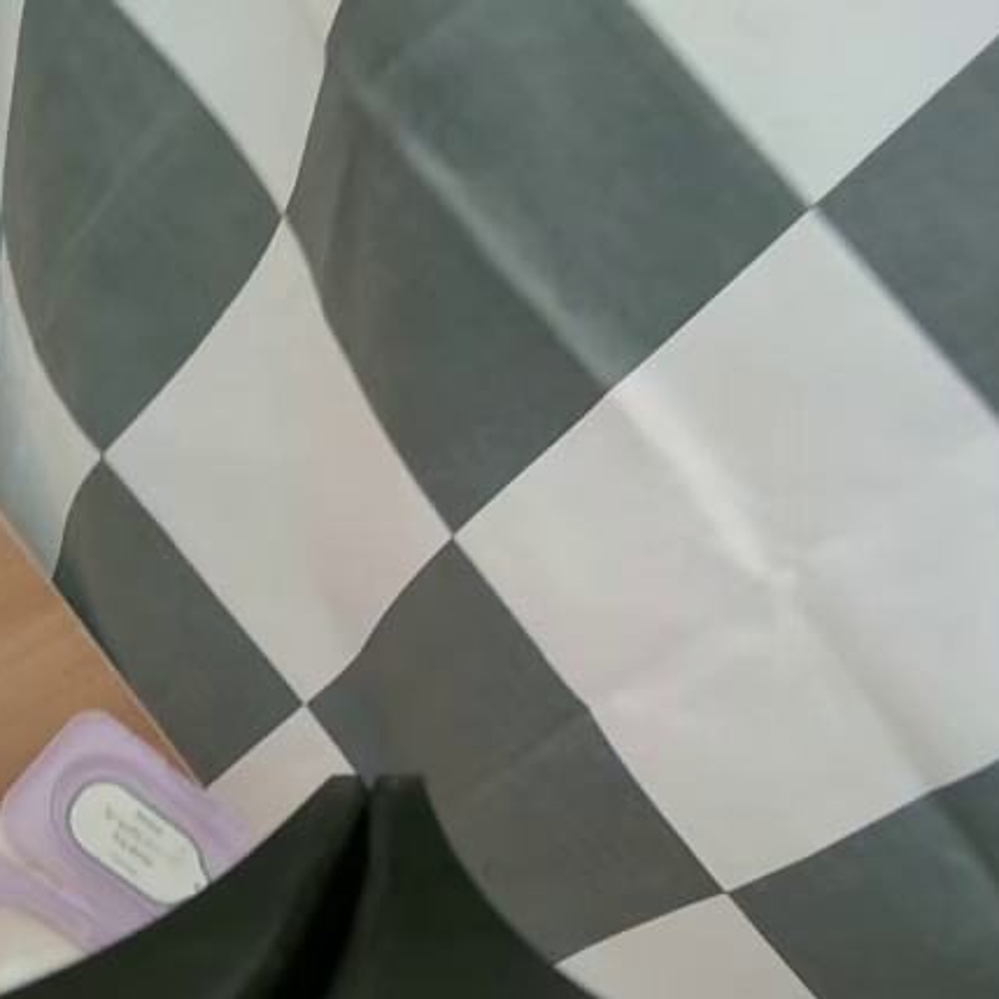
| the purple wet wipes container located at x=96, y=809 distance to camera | 0.352 m |
